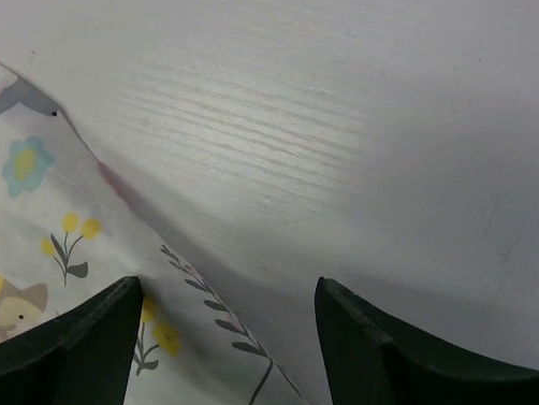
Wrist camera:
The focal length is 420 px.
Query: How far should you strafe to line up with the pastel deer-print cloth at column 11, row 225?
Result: Left by 10.2 cm.
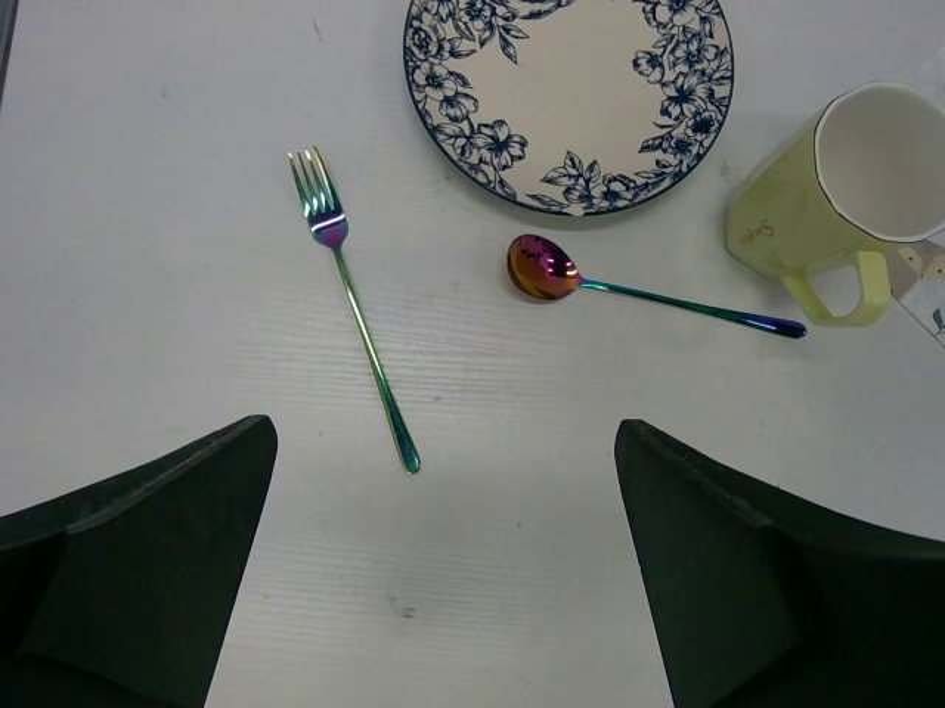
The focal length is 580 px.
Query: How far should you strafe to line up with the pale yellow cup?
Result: Right by 21.3 cm.
